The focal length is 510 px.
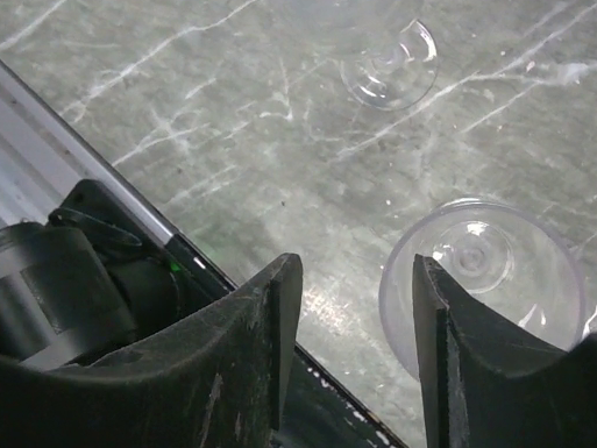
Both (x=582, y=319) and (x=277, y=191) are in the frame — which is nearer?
(x=582, y=319)

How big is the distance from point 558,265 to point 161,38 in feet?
1.079

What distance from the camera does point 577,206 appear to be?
0.302 metres

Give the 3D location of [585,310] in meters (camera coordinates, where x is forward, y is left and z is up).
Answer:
(0.302, -0.184, -0.056)

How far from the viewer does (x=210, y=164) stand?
382mm

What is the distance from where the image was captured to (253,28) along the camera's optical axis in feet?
1.213

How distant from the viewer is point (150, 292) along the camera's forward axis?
337mm

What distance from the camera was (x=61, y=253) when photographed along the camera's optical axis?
27.1 centimetres

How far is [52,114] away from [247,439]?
397 mm

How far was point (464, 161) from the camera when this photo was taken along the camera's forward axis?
0.324 meters

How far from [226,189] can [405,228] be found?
0.134 m

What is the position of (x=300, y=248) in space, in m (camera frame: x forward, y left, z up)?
(0.362, -0.003, -0.017)

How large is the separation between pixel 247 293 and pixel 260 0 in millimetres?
311

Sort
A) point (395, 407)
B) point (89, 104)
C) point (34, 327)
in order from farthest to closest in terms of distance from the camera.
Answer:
point (89, 104) → point (395, 407) → point (34, 327)

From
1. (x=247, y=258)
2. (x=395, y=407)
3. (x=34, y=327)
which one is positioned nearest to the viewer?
(x=34, y=327)

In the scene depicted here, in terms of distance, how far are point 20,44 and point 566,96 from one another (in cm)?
41.8

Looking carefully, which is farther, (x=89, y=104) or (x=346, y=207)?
(x=89, y=104)

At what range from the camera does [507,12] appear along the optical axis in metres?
0.313

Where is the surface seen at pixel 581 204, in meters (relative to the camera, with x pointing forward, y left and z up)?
(0.301, -0.182, 0.012)

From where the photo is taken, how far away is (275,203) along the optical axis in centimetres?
36.7

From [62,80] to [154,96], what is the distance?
8.2 centimetres

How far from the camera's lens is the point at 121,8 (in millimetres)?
403

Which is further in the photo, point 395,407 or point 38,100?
point 38,100
